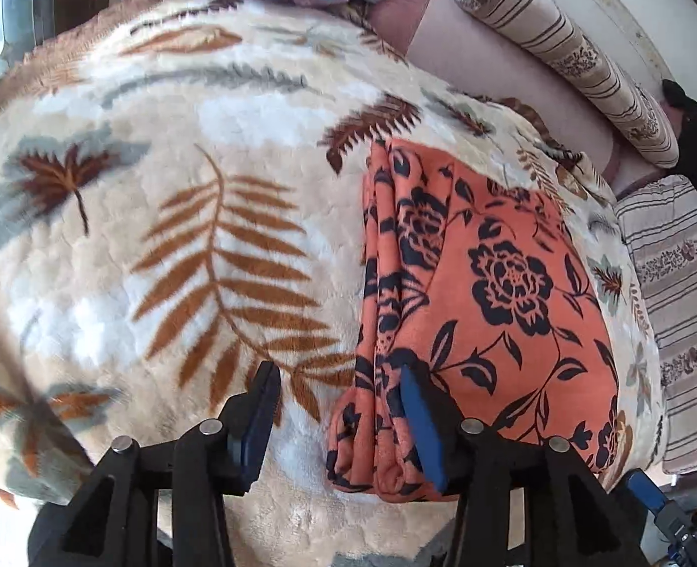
Question: Estimate the distance from the camera to pixel column 113, row 464.
Answer: 51 millimeters

Question: Pixel column 311, row 171 — depth?
Answer: 227 millimeters

Question: Going by depth from the camera, is pixel column 229, row 332 the nearer one relative to pixel column 454, row 437? Yes or no?
Answer: no

Question: hey which is further back, pixel column 134, row 235 or pixel column 418, row 422
Answer: pixel column 134, row 235

